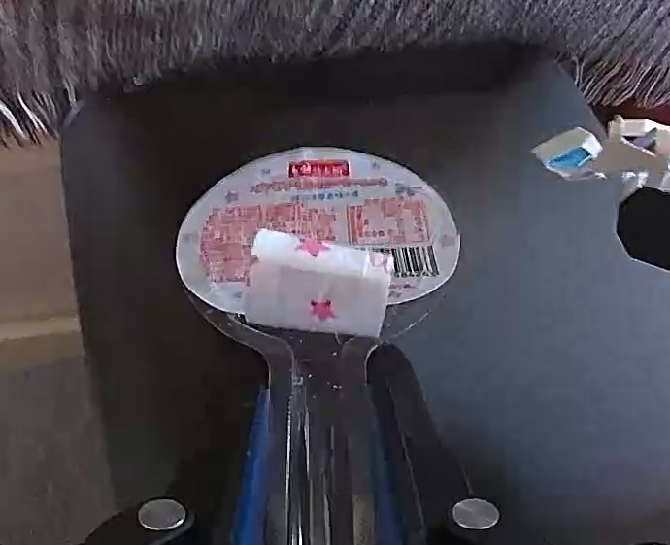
i need the depth for the surface at (339, 60)
Measure in cm. A rough figure will do. Answer in JSON.
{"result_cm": 20}
how far away is the surface at (251, 23) from the surface at (154, 42)
Measure in cm. A rough figure will do. Answer in JSON.
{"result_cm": 3}
From where this photo was taken, how far away is the surface at (496, 244) (cm)? A rough figure will do. Answer in JSON.
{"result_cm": 18}
Is the surface at (154, 42) farther from the camera than the surface at (313, 118)? Answer in JSON.
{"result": false}
From where this photo was taken, how far away is the surface at (126, 124) (cm)? A rough figure will do. Answer in JSON.
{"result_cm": 17}
Is the surface at (251, 23) more distant from the camera than 40 cm? Answer in JSON.
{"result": false}
